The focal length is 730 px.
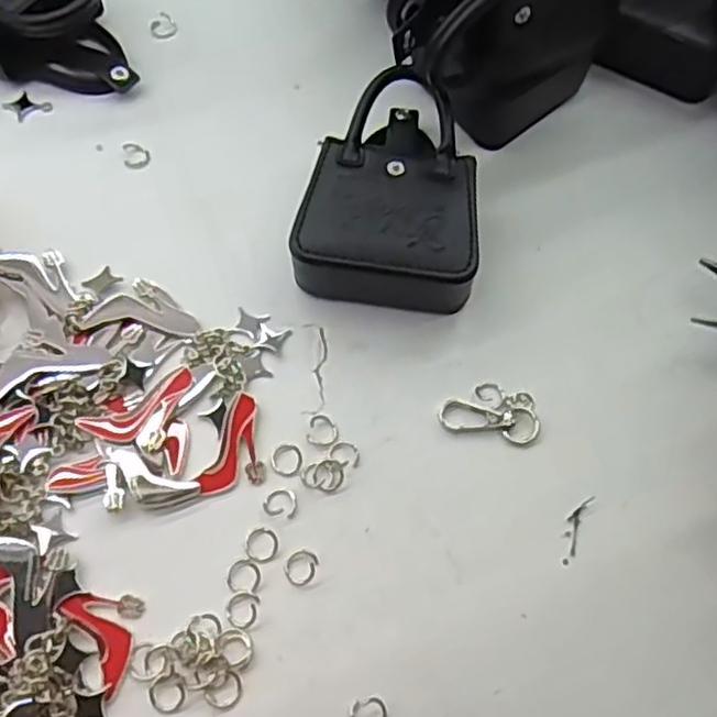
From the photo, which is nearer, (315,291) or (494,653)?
(494,653)

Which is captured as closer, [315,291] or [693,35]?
[315,291]

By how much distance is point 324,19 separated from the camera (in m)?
0.389

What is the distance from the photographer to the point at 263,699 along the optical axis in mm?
251

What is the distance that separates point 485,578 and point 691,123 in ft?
0.852

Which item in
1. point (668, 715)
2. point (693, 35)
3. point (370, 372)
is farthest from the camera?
point (693, 35)

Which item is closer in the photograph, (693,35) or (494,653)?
(494,653)

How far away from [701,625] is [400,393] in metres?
0.141

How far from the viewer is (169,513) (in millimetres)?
279

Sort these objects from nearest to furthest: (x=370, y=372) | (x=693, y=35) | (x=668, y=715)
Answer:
1. (x=668, y=715)
2. (x=370, y=372)
3. (x=693, y=35)

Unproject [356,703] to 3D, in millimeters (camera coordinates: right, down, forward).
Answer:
(-1, 118, 251)

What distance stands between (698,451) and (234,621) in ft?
0.628

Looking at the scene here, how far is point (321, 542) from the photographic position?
276mm

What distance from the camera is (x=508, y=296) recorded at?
0.327m

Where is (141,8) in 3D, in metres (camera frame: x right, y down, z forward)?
(-0.117, -0.189, 0.395)

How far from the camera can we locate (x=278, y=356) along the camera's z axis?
310mm

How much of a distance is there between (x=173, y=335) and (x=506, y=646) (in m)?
0.179

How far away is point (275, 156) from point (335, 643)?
8.83 inches

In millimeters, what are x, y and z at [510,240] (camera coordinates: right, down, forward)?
(71, -55, 342)

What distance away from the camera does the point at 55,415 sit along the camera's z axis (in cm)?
28.7

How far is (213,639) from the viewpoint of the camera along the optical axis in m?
0.258

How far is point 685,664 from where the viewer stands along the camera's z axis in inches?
10.32

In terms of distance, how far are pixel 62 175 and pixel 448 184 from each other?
7.15 inches
